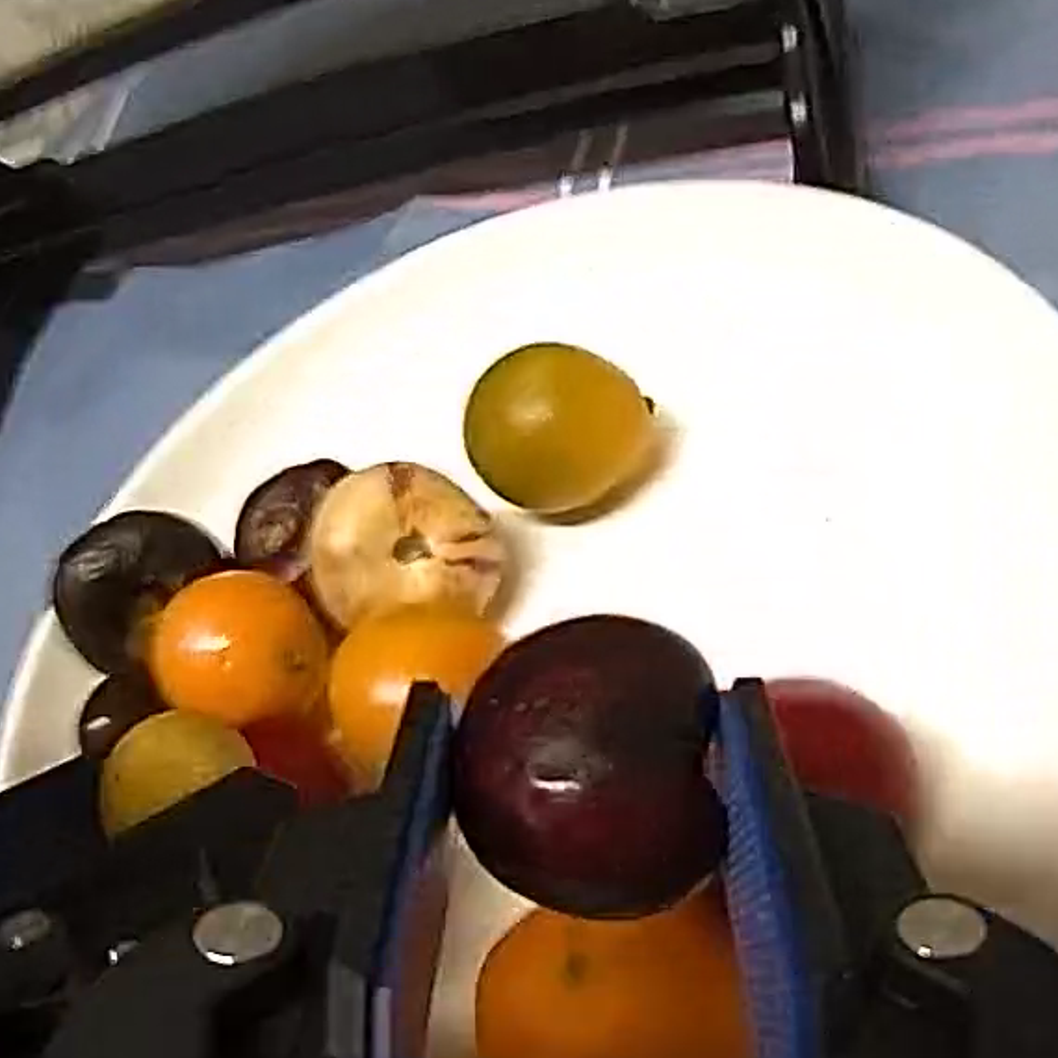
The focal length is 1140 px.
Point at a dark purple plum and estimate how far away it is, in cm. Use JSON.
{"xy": [593, 767], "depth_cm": 10.6}
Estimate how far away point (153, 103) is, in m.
0.541
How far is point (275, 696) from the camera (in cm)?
22.4
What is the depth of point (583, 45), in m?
0.322
